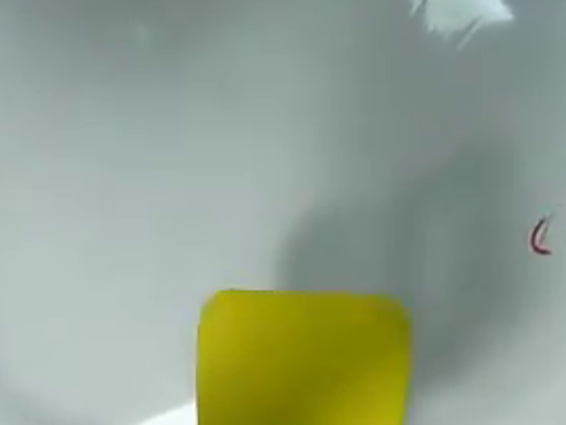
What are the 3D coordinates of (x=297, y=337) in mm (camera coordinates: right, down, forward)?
(3, 28, 96)

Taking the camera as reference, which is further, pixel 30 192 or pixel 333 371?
pixel 30 192

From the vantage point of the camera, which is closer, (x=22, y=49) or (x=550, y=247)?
(x=550, y=247)

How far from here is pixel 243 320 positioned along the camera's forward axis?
0.319ft

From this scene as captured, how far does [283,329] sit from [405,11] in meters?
0.17

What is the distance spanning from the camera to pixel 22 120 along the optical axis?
19.0 cm

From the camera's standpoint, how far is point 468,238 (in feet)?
0.57

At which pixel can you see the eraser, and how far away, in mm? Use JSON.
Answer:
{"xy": [301, 417], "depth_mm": 90}

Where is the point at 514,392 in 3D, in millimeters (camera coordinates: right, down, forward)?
(101, 74, 161)

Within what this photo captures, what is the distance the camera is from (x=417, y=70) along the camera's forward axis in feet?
0.61

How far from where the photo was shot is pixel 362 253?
17.3cm

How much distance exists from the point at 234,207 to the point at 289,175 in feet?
0.08

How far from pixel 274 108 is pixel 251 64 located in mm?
25

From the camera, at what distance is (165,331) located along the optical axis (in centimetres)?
16.9

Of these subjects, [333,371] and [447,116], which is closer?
[333,371]

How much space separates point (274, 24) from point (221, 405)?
166 millimetres

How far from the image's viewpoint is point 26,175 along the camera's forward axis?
0.604 ft

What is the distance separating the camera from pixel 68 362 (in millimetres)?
168
